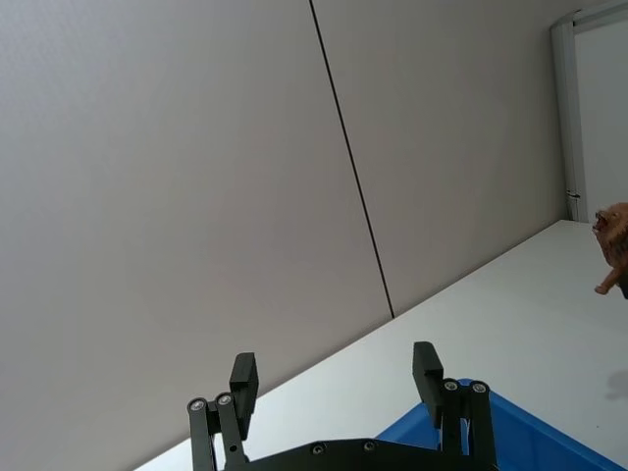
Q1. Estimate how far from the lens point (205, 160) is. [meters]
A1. About 0.457 m.

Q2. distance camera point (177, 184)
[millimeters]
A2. About 447 mm.

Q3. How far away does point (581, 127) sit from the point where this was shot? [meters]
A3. About 0.669 m.

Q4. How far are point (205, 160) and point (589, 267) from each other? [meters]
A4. About 0.579 m.

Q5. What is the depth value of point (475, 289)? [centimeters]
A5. About 61.4 cm.

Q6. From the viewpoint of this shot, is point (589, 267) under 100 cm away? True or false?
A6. True.

